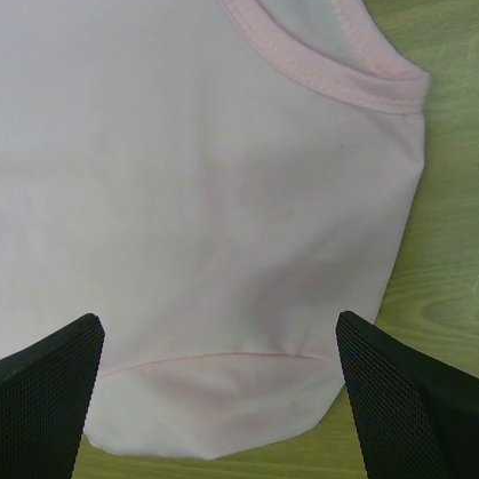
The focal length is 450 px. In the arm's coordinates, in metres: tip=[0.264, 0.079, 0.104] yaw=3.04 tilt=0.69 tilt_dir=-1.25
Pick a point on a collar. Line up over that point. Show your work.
Collar: pixel (322, 66)
Spot straight below the gripper: (277, 261)
Offset right in the image: about 0.020 m
Offset up in the image: about 0.089 m
Image right, in the arm's axes = (cos(yaw), sin(yaw)) = (cos(3.04), sin(3.04)) = (-0.995, 0.101)
Image up, in the arm's axes = (-sin(yaw), cos(yaw)) = (-0.101, -0.995)
Move = offset right * image right + offset up * image up = 0.020 * (-0.995, 0.101) + 0.089 * (-0.101, -0.995) = (-0.029, -0.087) m
New position = tip + move = (0.264, 0.079) + (-0.029, -0.087) = (0.235, -0.008) m
Distance to move = sqrt((-0.029)^2 + (-0.087)^2) = 0.092 m
Lined up already (within 0.02 m)? 0.092 >= 0.02, so no
